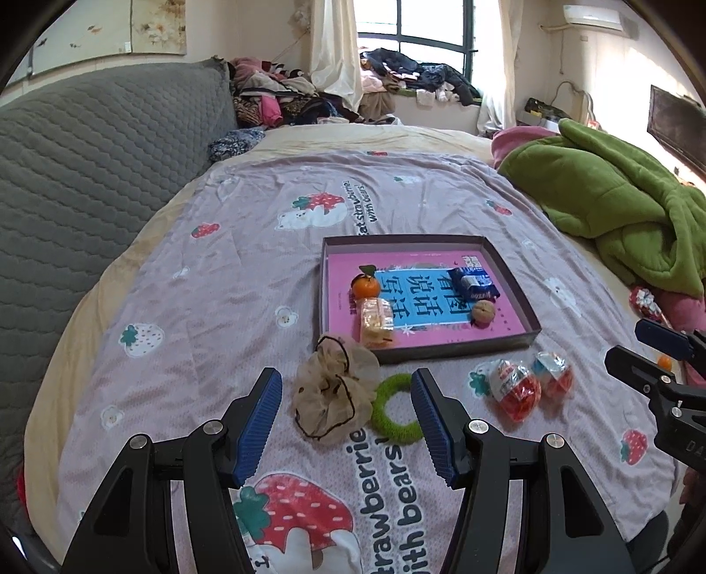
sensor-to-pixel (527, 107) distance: 194.5 cm
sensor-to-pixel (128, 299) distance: 37.9 cm
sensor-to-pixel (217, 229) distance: 52.4 cm
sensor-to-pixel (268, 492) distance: 20.4 cm
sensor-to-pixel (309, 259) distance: 44.8 cm
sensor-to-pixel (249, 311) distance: 36.7 cm
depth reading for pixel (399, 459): 23.6 cm
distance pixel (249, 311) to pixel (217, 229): 27.1 cm
